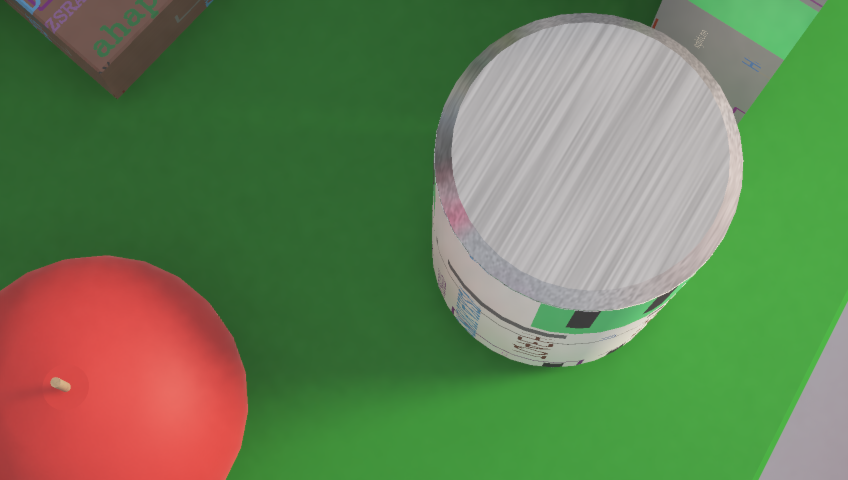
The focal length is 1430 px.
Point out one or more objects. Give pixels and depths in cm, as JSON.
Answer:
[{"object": "can", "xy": [578, 185], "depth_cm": 33.6}]

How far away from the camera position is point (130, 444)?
0.362 meters

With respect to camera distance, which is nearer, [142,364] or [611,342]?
[142,364]

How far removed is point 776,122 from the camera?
454 mm

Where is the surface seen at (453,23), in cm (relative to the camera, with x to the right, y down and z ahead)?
(1.0, -7.0, 46.2)

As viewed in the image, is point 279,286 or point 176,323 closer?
point 176,323

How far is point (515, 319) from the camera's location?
1.209ft

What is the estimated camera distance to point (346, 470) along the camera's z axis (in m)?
0.431

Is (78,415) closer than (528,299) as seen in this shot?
No

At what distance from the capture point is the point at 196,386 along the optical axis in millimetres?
373

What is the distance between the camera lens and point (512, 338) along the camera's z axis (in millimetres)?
397

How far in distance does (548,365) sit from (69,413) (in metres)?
0.145

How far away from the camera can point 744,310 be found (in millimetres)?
441

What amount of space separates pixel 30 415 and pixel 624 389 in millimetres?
178

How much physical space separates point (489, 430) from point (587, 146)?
0.126 metres

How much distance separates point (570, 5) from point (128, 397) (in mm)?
197

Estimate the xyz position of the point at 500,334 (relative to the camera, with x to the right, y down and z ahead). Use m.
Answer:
(0.021, 0.026, 0.400)

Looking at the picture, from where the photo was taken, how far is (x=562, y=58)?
34.3 centimetres
